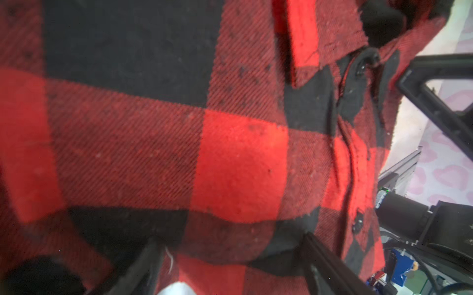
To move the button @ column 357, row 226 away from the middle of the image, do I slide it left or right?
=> right
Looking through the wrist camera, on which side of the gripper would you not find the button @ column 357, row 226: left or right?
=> left
